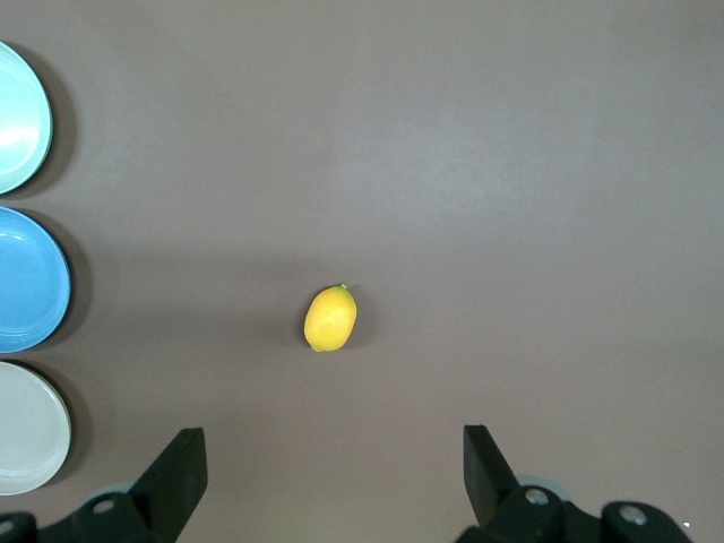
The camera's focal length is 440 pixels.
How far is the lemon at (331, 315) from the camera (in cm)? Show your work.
True size ≈ 9.1 cm
Edges: (319, 351), (342, 284)
Size in the image = √((342 − 319)² + (351 − 284)²) = 71 px
Depth = focal length × true size ÷ size in the image = 440 × 9.1 ÷ 71 = 56.4 cm
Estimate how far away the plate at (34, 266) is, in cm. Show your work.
True size ≈ 16.8 cm
Edges: (35, 222), (35, 345)
Size in the image = 345 − 222 = 123 px
Depth = focal length × true size ÷ size in the image = 440 × 16.8 ÷ 123 = 60.1 cm
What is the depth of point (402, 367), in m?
0.614
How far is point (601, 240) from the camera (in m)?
0.583
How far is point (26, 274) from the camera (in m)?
0.585
